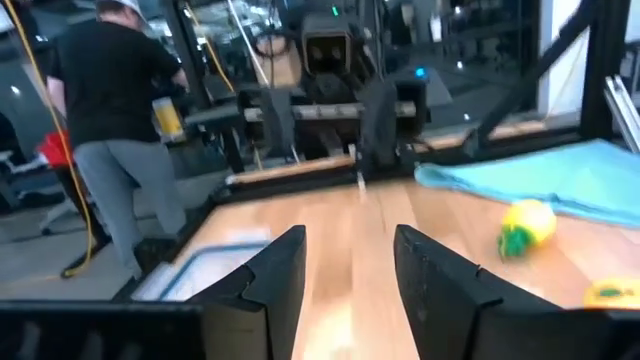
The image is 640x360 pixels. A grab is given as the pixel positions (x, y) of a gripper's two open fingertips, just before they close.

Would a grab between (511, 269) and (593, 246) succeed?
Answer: No

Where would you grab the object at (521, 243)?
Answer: [[486, 243], [561, 225]]

